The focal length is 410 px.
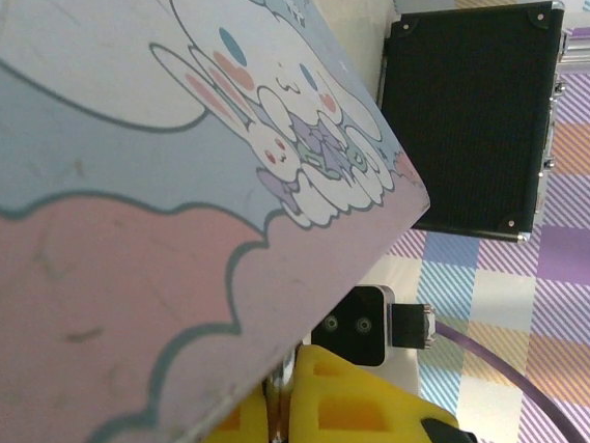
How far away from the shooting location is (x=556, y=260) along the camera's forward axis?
666 millimetres

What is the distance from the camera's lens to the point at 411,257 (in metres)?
0.748

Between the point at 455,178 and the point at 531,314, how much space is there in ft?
0.940

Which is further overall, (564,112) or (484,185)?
(564,112)

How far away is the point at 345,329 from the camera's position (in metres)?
0.221

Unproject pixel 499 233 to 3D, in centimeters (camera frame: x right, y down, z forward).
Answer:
(25.7, 1.6, 52.5)

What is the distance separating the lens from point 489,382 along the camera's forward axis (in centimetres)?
66.2

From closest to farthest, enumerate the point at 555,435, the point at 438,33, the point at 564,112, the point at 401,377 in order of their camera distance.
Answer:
the point at 401,377, the point at 438,33, the point at 555,435, the point at 564,112

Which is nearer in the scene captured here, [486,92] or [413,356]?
[413,356]

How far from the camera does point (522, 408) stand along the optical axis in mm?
639

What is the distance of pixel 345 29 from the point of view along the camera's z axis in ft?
1.452

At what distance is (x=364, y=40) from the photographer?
20.06 inches

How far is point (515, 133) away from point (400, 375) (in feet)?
1.374

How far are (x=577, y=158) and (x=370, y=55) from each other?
40.8 cm

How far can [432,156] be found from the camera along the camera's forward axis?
1.837 ft

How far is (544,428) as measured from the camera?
24.56 inches

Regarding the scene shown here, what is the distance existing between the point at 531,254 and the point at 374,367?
57.8cm

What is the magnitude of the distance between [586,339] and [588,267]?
110 mm

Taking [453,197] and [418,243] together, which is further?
[418,243]

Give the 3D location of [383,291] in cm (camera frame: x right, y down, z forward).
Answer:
(4.6, 3.7, 21.8)

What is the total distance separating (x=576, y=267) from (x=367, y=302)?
0.594m

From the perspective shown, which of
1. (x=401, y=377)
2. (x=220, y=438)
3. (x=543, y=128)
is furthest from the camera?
(x=543, y=128)

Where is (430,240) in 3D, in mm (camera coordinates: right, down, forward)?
(243, 34, 743)
